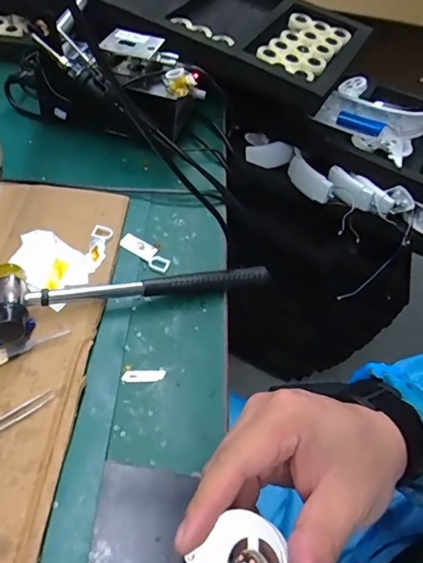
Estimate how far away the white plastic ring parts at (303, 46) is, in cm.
60.8
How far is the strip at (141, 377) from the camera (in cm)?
38.5
